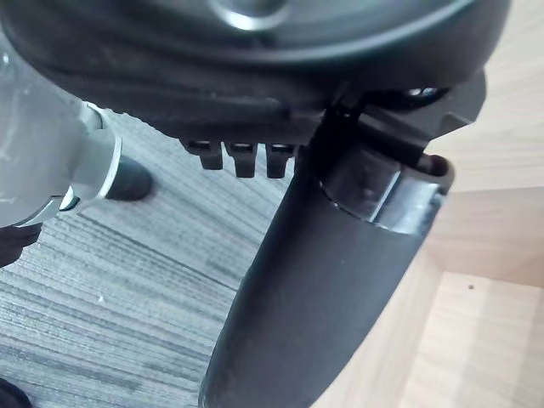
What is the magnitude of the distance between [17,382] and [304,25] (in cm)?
53.9

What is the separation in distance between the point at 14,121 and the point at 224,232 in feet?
1.315

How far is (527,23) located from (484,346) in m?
0.576

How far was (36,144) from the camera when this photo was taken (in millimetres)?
92

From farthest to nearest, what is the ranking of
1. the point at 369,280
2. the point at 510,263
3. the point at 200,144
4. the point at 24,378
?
the point at 510,263 → the point at 24,378 → the point at 200,144 → the point at 369,280

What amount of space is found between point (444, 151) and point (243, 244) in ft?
1.199

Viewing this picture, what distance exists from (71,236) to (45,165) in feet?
1.142

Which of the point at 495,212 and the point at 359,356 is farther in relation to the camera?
the point at 359,356

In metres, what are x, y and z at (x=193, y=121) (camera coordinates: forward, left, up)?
(0.065, 0.023, 0.024)

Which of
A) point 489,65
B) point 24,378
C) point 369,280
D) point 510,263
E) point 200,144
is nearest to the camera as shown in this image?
point 369,280

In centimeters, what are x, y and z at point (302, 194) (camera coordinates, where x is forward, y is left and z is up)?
(5.1, -0.4, 0.5)

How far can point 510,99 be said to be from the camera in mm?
269

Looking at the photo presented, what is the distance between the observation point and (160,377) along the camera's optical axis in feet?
1.399

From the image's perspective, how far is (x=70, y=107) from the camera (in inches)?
4.20

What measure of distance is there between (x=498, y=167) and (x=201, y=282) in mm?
482

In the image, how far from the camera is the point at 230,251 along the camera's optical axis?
483mm

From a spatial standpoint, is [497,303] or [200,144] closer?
[200,144]

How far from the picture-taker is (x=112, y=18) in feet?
0.114

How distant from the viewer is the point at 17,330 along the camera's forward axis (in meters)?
0.339

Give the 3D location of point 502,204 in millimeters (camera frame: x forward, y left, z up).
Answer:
(368, -322, 18)

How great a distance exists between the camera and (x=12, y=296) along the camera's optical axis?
0.337 meters

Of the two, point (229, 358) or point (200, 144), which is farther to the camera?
point (200, 144)

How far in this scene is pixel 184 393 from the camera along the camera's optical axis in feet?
1.460
